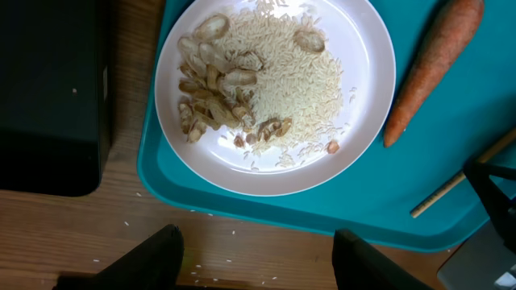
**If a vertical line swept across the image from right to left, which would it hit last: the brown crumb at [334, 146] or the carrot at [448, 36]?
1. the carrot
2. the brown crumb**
2.

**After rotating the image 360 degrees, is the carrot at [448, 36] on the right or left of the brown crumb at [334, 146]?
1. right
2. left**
1.

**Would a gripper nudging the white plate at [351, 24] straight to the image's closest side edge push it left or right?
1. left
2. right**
2.

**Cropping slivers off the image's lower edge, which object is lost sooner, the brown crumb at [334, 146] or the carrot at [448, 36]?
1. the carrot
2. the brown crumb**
2.

